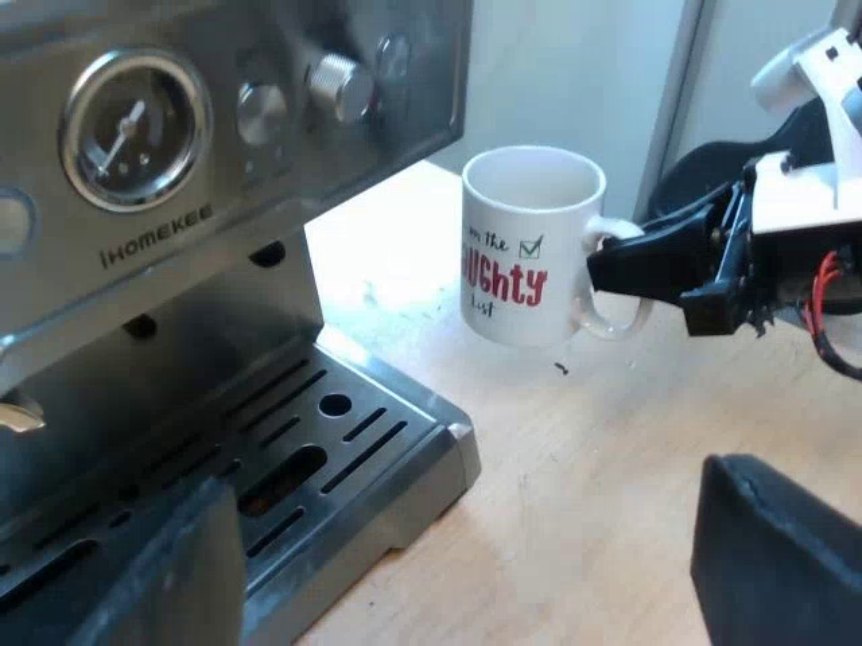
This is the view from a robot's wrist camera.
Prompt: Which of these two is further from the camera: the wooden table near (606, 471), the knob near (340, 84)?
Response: wooden table

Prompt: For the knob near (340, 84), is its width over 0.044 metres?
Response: nope

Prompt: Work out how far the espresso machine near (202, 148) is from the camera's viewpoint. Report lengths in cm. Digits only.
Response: 24

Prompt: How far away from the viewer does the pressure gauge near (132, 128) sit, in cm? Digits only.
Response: 22

